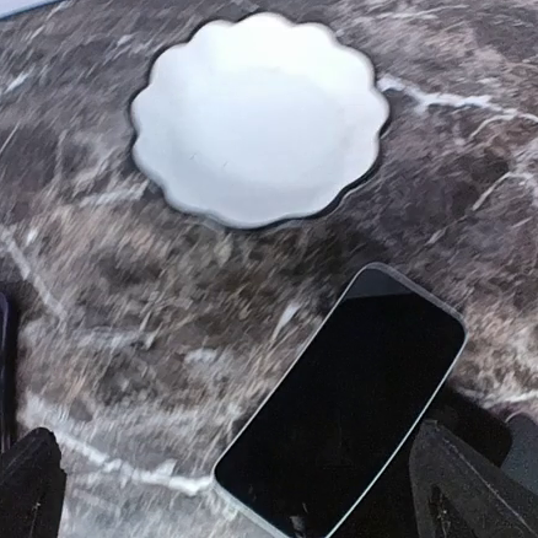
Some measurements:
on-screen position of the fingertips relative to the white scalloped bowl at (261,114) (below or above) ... below
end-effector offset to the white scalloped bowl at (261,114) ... right 14 mm, then up 52 mm, then forward 195 mm
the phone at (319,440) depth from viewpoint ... 192 mm
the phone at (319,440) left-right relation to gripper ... right
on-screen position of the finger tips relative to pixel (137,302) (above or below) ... below
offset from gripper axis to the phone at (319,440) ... right 41 mm, then down 84 mm
